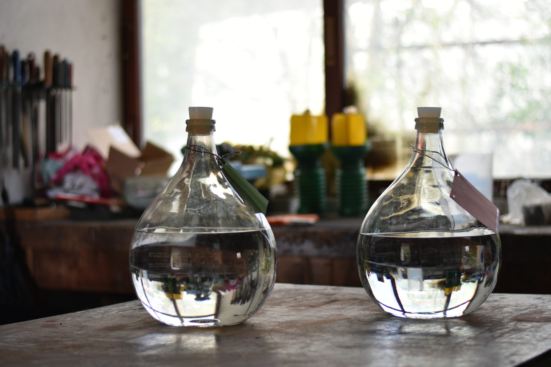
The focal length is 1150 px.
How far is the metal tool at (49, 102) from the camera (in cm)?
430.0
